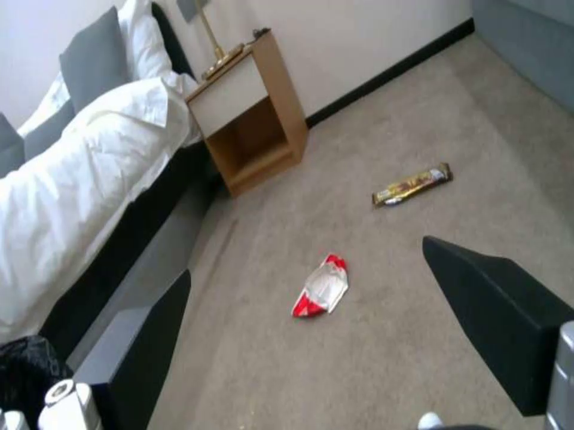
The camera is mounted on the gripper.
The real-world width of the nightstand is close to 0.48 m.
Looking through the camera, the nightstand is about 1.31 m away.
